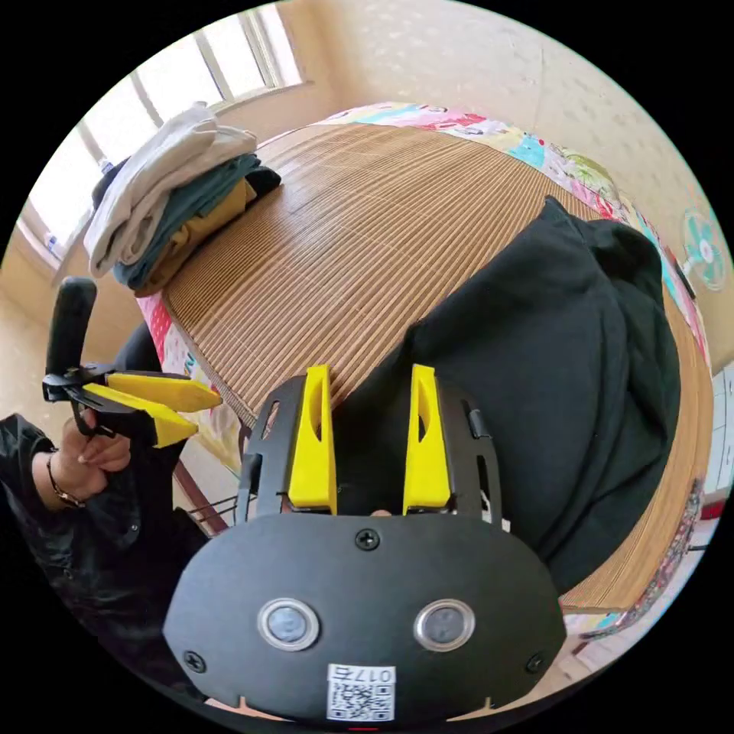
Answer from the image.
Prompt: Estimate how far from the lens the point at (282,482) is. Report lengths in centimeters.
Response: 6.2

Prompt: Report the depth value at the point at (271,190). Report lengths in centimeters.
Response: 26.8

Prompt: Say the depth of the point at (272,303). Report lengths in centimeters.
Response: 17.4

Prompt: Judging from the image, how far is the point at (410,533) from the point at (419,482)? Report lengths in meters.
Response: 0.021

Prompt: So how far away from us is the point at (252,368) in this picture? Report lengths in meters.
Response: 0.155

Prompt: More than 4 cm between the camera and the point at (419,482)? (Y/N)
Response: Y.

